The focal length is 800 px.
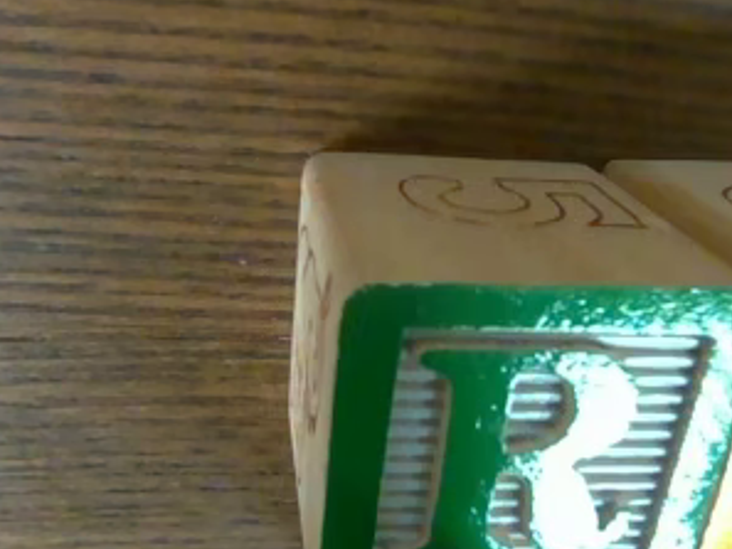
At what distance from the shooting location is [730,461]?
62 mm

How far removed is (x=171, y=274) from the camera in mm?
82

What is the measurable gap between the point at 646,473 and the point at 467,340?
1.9 cm

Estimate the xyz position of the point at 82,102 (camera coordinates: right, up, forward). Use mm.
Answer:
(-26, 16, 74)

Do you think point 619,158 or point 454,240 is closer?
point 454,240

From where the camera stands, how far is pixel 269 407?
8.9 centimetres

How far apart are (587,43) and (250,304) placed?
0.043 meters

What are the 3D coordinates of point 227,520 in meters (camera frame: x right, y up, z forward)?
(-0.016, -0.029, 0.093)

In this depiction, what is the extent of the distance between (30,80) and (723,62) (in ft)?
0.221

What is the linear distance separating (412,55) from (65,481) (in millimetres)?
59

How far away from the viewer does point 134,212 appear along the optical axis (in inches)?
3.09

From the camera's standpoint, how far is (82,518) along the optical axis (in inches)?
3.57

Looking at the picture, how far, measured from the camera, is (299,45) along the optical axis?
0.075m

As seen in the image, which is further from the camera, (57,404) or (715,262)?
(57,404)

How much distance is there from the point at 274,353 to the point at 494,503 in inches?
1.31

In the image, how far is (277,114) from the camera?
0.252 ft

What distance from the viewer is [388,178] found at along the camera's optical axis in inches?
2.85

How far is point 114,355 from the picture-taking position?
0.275 ft

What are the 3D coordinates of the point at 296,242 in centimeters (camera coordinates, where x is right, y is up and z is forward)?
(-0.7, 0.3, 8.2)

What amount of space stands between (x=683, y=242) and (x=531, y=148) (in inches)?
0.87
